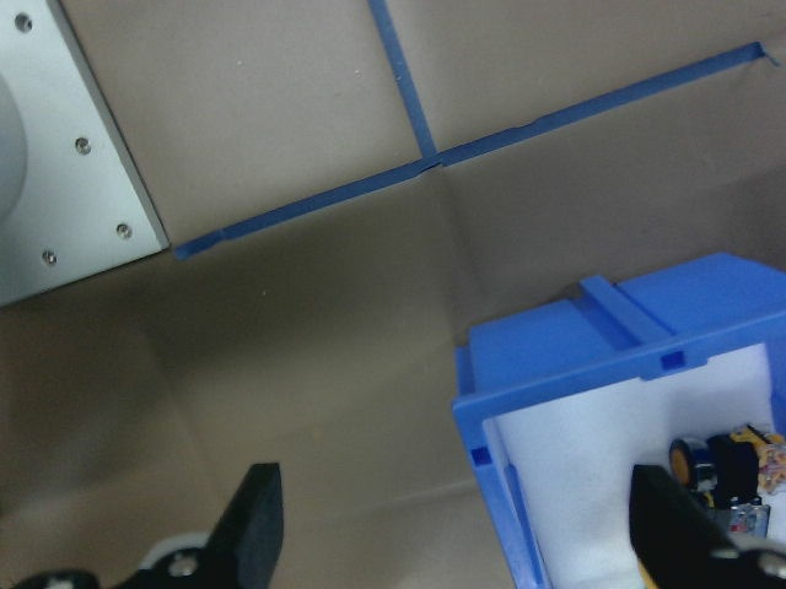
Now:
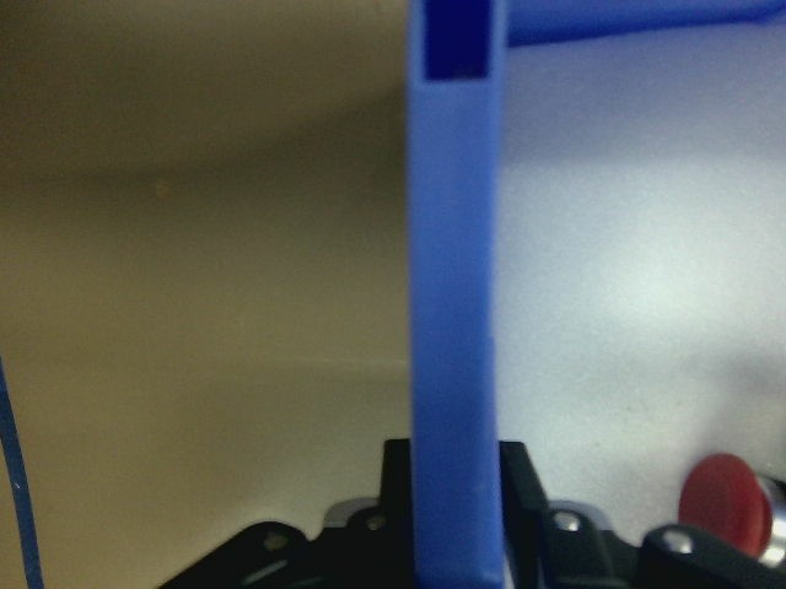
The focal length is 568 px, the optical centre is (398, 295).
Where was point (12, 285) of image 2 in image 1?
hidden
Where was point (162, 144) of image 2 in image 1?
[314, 416]
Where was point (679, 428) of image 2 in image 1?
[617, 477]
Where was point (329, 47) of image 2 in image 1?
[386, 350]
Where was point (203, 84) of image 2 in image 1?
[328, 383]
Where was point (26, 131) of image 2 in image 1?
[241, 429]
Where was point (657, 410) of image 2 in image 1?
[603, 472]
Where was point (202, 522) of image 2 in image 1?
out of view
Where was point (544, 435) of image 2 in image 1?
[553, 500]
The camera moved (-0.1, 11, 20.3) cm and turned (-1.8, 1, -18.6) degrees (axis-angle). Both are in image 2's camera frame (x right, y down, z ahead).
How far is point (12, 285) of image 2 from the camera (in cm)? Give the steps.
Same point in image 1: hidden, so can't triangulate
Depth: about 24.6 cm
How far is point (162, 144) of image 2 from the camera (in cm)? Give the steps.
Same point in image 1: (314, 416)
Lens distortion: small
With the camera's turn undone = (314, 416) rotated by (1.8, -1, 18.6) degrees = (273, 364)
Disparity in y = 364 - 144 = 220 px
Pixels from centre = 364 - 295 = 69 px
Depth = (focal length * move down - pixels from centre * move ahead) / disparity = (568 * 11 - 69 * 20.3) / 220 = (6248 - 1400.7) / 220 = 4847.3 / 220 = 22.0 cm
